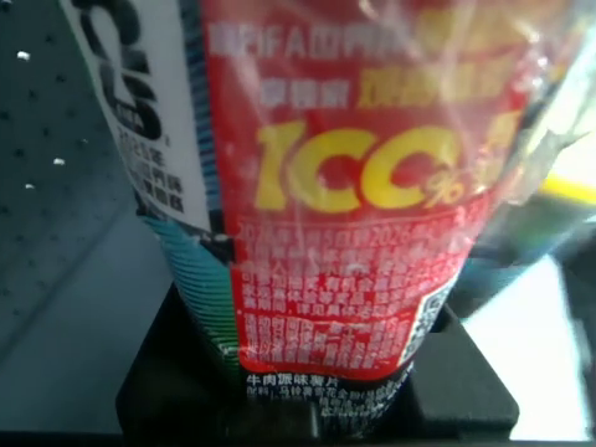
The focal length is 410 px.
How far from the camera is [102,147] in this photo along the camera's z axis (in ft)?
1.004

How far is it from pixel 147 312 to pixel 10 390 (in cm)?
9.3

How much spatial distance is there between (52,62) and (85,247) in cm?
13.4

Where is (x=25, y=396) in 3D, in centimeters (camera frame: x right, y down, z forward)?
(-16.2, 10.3, 22.5)

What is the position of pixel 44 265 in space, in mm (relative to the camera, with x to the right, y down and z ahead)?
(-169, 28, 255)

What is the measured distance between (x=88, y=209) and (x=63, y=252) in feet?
0.134

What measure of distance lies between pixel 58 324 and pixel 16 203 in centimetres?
9.0

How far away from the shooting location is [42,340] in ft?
0.825

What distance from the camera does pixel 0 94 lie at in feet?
0.652

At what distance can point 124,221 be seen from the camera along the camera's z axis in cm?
34.6

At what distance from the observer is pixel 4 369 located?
0.233m

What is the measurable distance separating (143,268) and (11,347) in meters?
0.103

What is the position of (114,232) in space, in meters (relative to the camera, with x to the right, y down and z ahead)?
(-0.156, 0.008, 0.333)

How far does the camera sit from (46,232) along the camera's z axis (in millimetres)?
253

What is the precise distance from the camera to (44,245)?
0.252m

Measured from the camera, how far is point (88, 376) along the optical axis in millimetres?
241

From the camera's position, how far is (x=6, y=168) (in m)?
0.212
